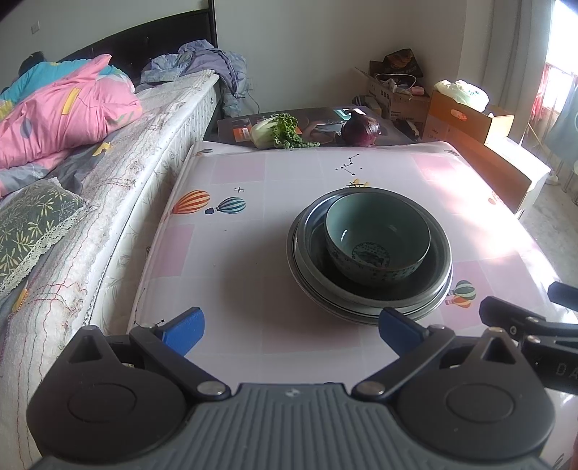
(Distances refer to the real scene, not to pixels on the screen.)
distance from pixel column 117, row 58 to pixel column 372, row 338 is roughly 201.3 cm
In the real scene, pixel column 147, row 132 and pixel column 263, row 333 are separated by 54.2 cm, point to point.
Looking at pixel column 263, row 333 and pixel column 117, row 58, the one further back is pixel column 117, row 58.
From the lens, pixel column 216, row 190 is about 43.2 cm away.
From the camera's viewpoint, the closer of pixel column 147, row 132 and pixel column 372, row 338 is pixel column 372, row 338.
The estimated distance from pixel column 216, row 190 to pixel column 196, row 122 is 66.0 cm.
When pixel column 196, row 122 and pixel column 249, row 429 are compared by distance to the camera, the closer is pixel column 249, row 429.
